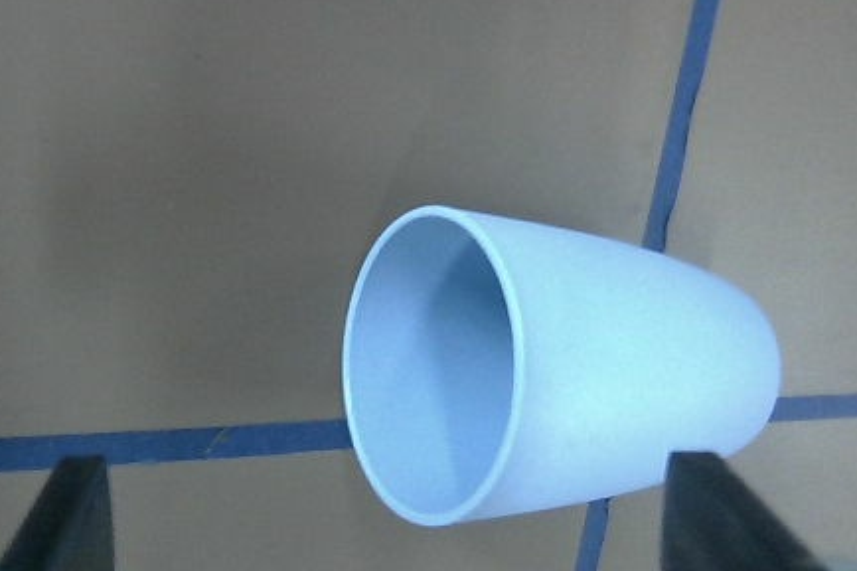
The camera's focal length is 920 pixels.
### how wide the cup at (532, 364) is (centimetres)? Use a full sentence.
The true width of the cup at (532, 364) is 6.7 centimetres.

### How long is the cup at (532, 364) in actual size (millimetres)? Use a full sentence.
The actual length of the cup at (532, 364) is close to 121 millimetres.

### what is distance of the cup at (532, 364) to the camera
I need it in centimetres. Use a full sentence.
The cup at (532, 364) sits 20.1 centimetres from the camera.

